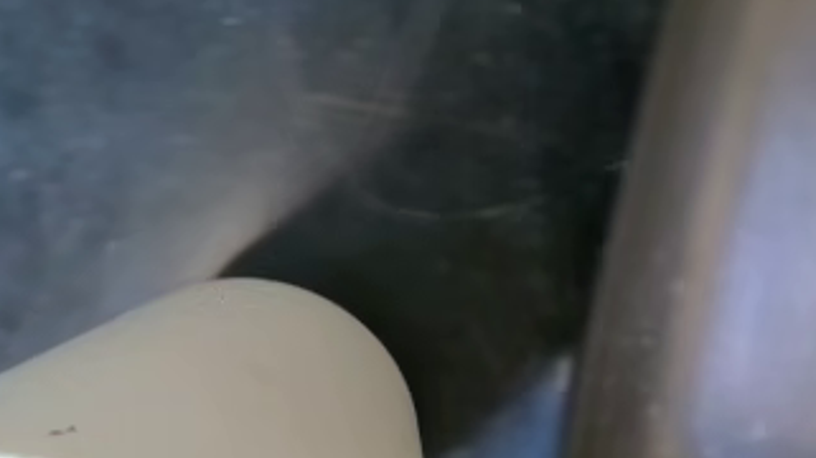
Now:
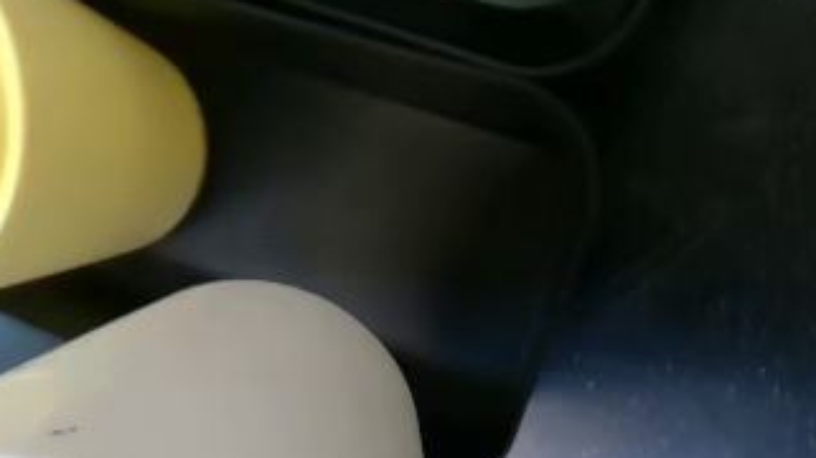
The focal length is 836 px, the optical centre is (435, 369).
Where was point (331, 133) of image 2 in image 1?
out of view
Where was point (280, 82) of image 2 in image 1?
out of view
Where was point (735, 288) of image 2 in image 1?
out of view
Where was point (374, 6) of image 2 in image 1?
out of view
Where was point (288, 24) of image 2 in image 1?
out of view
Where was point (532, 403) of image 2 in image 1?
out of view
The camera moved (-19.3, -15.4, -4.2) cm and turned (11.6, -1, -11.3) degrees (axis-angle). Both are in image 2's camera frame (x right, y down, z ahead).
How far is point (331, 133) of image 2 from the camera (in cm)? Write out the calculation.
In image 1: out of view, so can't triangulate
Depth by eye ≈ 21.3 cm
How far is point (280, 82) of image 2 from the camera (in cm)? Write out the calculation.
In image 1: out of view, so can't triangulate
Depth by eye ≈ 21.4 cm
